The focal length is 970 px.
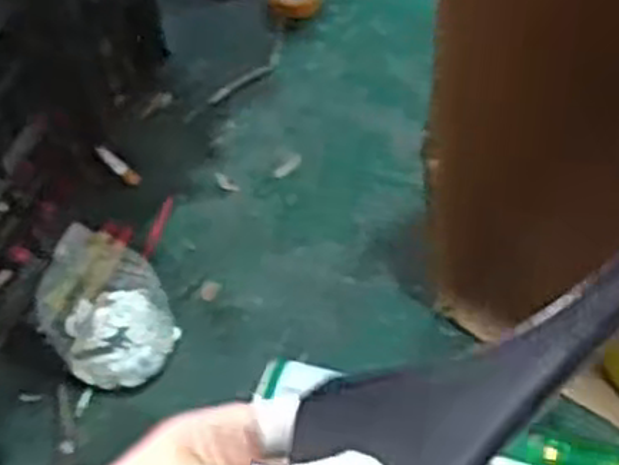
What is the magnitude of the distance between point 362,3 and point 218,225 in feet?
1.178

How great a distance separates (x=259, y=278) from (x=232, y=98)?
0.237 metres

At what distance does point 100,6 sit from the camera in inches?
38.00

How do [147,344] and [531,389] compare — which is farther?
[147,344]

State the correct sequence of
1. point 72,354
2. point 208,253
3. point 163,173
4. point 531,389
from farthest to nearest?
point 163,173, point 208,253, point 72,354, point 531,389

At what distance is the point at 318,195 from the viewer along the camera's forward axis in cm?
103.1

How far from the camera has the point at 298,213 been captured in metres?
1.022

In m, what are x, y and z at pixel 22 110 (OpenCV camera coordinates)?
(-0.253, -0.106, 0.877)

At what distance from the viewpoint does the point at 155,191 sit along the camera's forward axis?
3.648ft

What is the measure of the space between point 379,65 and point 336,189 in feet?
0.648

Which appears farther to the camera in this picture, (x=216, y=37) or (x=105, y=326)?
(x=216, y=37)

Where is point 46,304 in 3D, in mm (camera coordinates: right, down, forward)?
(-248, 68, 923)

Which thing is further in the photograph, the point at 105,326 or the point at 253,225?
the point at 253,225

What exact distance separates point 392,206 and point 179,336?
27.2cm

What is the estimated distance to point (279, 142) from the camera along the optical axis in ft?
3.396

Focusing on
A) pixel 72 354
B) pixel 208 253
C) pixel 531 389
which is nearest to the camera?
pixel 531 389

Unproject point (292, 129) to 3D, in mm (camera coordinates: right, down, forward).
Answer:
(-18, -108, 1044)

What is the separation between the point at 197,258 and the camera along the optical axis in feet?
3.242

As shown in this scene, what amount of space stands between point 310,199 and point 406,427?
71.1cm

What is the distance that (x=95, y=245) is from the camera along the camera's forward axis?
0.974 m

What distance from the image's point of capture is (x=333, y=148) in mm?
1048

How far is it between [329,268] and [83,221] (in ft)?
0.893

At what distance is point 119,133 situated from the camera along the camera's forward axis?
41.48 inches
